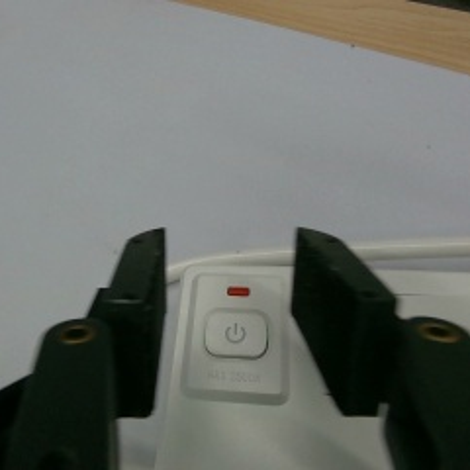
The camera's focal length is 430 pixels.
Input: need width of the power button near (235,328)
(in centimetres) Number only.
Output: 1.7
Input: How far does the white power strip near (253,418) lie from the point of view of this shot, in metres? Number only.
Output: 0.109
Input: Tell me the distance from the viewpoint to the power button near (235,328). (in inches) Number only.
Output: 4.8
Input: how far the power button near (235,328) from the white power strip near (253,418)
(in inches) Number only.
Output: 1.0
